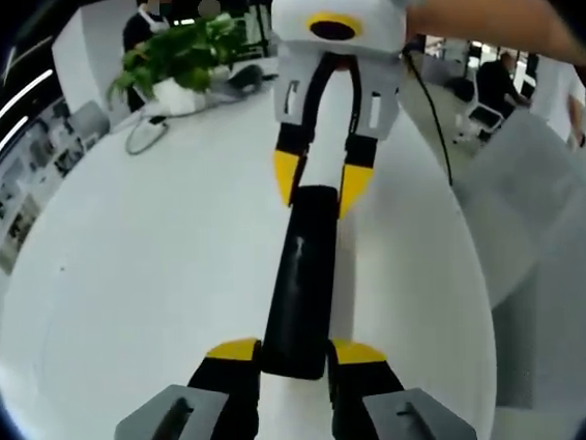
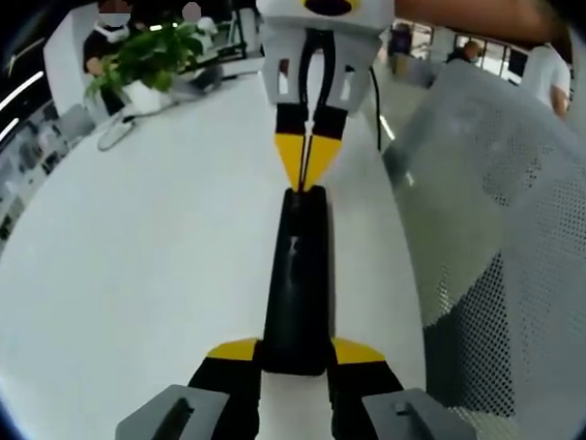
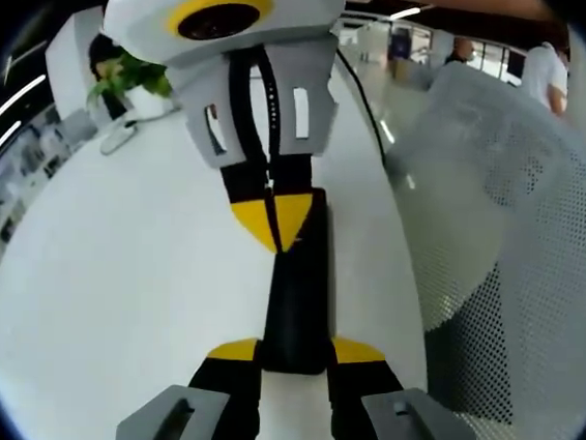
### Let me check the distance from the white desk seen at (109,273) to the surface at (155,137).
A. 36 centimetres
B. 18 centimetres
A.

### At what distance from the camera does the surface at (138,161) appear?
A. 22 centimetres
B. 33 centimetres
B.

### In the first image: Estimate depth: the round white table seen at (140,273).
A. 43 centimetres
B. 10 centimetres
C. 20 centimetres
C.

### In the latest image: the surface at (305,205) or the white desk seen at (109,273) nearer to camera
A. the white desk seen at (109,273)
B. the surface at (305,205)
B.

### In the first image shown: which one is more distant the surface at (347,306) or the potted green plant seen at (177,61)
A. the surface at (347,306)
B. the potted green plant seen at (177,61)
B.

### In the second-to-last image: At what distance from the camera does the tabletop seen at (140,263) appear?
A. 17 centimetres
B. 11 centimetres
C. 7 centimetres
A.

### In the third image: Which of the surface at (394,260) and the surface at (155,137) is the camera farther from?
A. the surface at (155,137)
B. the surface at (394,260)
A.

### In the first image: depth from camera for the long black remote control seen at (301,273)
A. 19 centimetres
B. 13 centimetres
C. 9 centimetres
B.

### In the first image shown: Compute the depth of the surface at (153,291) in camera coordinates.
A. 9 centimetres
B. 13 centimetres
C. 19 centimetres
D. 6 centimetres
C.

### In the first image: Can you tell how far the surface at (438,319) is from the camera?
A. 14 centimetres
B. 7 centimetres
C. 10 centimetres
A.

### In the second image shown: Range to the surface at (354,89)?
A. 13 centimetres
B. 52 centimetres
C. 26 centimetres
A.

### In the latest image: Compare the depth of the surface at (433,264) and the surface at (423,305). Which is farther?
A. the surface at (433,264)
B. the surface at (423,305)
A.

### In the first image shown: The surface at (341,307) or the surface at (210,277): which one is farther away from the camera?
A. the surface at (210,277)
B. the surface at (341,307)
A.

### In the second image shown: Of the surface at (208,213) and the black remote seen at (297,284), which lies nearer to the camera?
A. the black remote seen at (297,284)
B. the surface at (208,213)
A.

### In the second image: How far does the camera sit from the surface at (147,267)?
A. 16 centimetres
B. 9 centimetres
A.

